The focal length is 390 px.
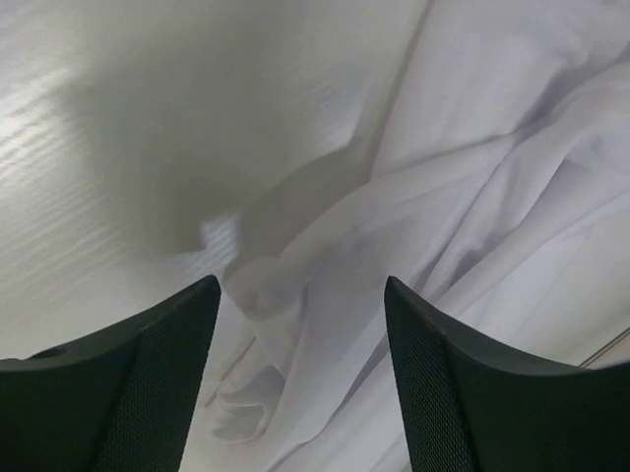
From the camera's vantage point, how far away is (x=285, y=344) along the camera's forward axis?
0.193m

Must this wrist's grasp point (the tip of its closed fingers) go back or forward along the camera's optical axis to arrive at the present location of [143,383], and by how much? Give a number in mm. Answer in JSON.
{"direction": "back", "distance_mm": 64}

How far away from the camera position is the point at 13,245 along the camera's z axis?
0.134m

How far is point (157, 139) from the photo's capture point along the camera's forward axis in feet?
0.447

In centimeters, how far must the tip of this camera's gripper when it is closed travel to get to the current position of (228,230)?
3.8

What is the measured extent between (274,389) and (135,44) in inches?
6.86

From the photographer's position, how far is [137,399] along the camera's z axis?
0.271 ft

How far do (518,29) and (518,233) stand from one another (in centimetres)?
9.2

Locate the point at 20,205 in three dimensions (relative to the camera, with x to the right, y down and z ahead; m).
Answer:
(-0.100, -0.012, 0.129)

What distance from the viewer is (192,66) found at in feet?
0.428

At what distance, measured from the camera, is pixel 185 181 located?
14.6 centimetres

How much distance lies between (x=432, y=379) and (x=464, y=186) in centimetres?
11.1

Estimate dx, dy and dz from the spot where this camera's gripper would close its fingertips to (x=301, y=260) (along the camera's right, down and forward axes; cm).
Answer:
(0.0, -0.8, 2.3)

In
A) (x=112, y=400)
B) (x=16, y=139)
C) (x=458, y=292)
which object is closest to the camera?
(x=112, y=400)

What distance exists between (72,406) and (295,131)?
4.74 inches

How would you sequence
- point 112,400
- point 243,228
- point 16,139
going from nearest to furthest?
point 112,400 < point 16,139 < point 243,228

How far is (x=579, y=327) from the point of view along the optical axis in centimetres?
31.3

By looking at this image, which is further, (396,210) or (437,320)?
(396,210)

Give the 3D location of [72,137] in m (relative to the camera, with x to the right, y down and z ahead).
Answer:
(-0.080, -0.034, 0.126)

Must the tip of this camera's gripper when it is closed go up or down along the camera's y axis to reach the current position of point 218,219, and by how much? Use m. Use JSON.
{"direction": "up", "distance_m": 0.025}

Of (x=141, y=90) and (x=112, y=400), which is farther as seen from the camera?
(x=141, y=90)

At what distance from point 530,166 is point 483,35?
2.39 inches

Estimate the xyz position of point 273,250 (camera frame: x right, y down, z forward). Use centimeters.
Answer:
(-1.9, 0.5, 17.4)

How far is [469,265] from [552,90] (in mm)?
92

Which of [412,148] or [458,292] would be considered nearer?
[412,148]

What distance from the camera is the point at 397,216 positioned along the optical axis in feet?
0.569

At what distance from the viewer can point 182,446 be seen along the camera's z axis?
0.366ft
